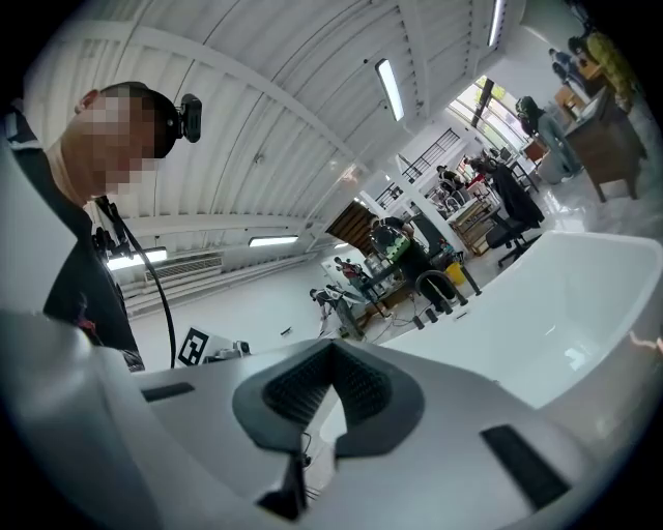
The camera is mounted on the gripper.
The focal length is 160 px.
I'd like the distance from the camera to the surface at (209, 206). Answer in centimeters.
164 centimeters
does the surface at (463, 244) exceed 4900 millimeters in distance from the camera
no
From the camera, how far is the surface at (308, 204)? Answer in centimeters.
306 centimeters
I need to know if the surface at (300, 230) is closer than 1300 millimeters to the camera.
no
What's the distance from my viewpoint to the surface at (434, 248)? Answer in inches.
120 inches
